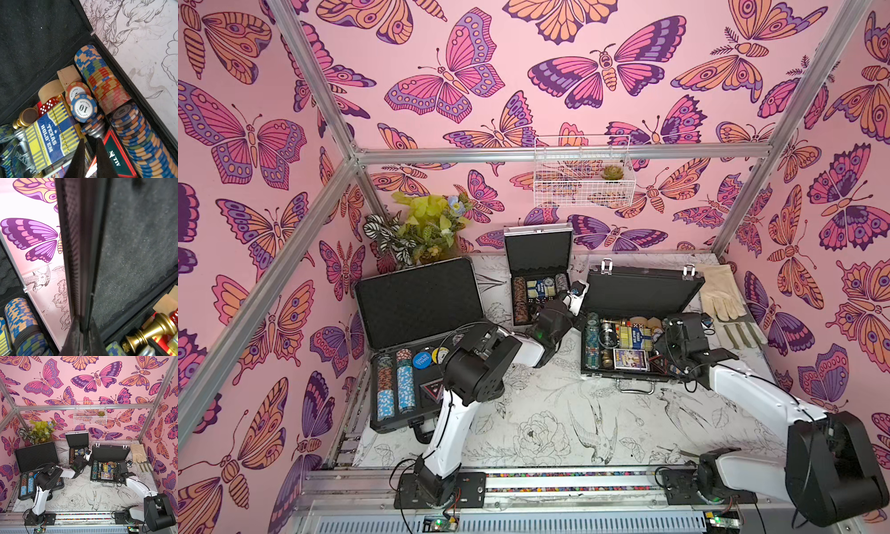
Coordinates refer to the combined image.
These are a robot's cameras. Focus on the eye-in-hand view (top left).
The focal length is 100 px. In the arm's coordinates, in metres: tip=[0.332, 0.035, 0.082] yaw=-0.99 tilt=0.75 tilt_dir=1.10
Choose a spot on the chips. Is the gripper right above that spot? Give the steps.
Chips: at (112, 80)
Where the gripper would land: (101, 134)
Offset right in the picture ≈ 0.016 m
Offset up in the picture ≈ 0.064 m
Picture right, in the arm's axes = (cos(yaw), sin(yaw)) = (cos(-0.99), sin(-0.99)) = (0.549, -0.836)
Picture up, in the arm's axes = (-sin(yaw), cos(yaw)) = (0.836, 0.549)
Move = offset right × picture right + offset up × picture up = 0.016 × (0.549, -0.836) + 0.064 × (0.836, 0.549) = (0.062, 0.022) m
Goal = tip + move = (0.332, 0.035) + (0.062, 0.022) = (0.394, 0.057) m
Distance to move = √(0.062² + 0.022²) = 0.066 m
Lined up (within 0.02 m)? 0.066 ≥ 0.02, so no
